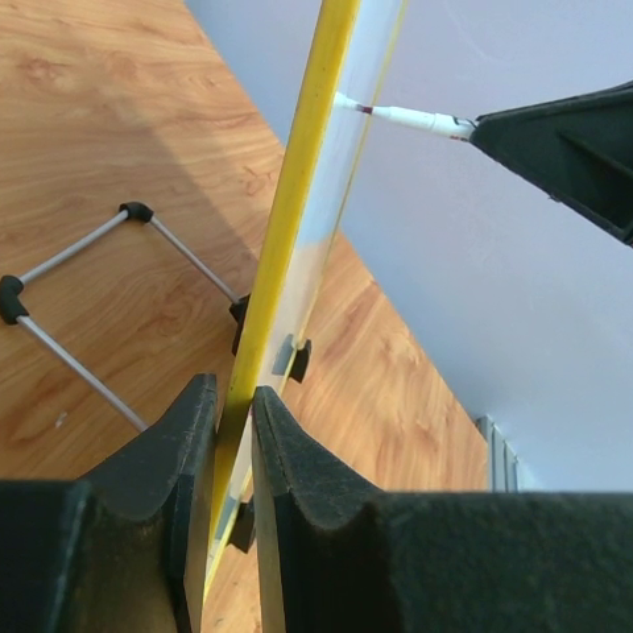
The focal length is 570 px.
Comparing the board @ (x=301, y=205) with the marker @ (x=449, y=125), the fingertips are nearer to the board.
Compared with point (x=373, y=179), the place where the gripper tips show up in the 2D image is lower.
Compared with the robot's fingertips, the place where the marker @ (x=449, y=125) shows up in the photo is higher.
